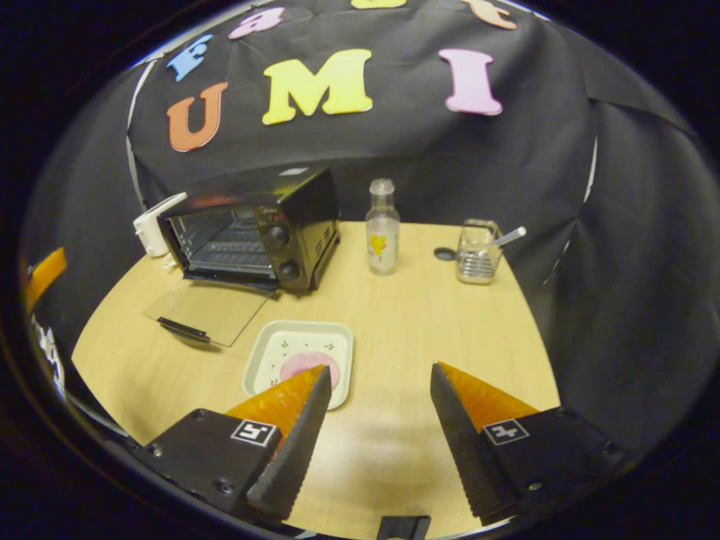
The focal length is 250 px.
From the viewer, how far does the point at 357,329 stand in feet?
1.181

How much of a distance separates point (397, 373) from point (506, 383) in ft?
0.513

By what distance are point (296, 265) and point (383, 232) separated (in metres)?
0.159

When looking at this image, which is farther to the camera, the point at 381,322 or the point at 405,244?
the point at 405,244

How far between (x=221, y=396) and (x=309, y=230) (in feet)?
1.102

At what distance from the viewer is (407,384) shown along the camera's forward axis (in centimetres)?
27.3

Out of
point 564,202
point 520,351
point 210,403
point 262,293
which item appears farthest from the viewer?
point 564,202

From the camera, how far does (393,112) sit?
53.1cm

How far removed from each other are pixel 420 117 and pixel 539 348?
0.681 metres

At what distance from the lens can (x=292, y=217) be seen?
1.121 feet

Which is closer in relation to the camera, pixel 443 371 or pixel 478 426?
pixel 478 426

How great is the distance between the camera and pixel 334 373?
29.3 centimetres

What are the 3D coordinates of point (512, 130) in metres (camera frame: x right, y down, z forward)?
(0.427, -0.463, 0.472)

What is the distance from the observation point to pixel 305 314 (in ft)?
1.286

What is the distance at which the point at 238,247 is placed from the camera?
19.93 inches

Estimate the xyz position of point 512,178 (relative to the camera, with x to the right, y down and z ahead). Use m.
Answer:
(0.451, -0.319, 0.565)

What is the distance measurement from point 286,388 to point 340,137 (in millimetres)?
712

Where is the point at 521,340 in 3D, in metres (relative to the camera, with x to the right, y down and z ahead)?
(0.256, 0.128, 0.305)

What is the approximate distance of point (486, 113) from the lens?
1.519 ft

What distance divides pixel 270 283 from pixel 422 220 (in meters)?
0.517

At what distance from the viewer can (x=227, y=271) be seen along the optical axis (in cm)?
44.7

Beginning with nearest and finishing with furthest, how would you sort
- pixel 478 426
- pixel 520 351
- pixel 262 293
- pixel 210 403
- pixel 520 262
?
pixel 478 426 → pixel 210 403 → pixel 520 351 → pixel 262 293 → pixel 520 262

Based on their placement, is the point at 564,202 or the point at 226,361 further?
the point at 564,202
